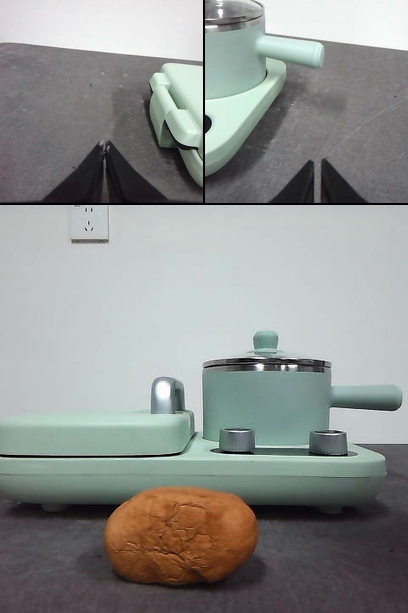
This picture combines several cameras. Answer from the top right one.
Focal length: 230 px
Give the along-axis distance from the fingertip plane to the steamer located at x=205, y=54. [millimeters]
157 mm forward.

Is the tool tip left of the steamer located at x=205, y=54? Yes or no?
No.

